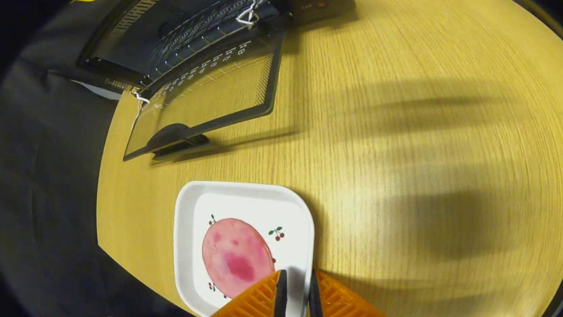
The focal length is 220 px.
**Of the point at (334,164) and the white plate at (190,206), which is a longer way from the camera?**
The white plate at (190,206).

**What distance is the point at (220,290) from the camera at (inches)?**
Around 6.5 inches.

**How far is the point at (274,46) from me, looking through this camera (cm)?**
Around 16.1 centimeters.

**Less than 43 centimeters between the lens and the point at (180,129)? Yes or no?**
Yes.

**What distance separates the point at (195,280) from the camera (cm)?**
Around 18.6 centimeters.

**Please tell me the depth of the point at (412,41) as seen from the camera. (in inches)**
Around 5.5 inches.

